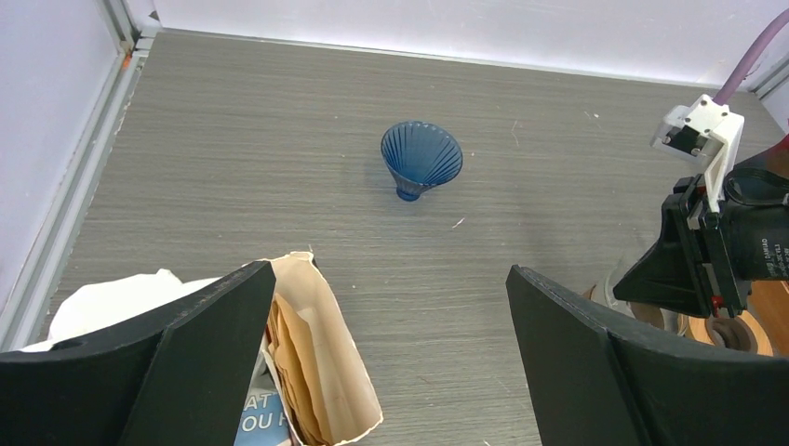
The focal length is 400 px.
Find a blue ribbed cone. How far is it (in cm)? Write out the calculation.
Pixel: (420, 149)
Edges: (389, 168), (457, 142)
Size in pixels = √((457 − 389)² + (168 − 142)²) = 73 px
Actual size ≈ 8.5 cm
Distance from the camera = focal length × actual size / size in pixels = 400 × 8.5 / 73 = 46.6 cm
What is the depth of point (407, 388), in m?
0.396
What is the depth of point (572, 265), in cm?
50.6
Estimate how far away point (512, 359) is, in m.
0.429
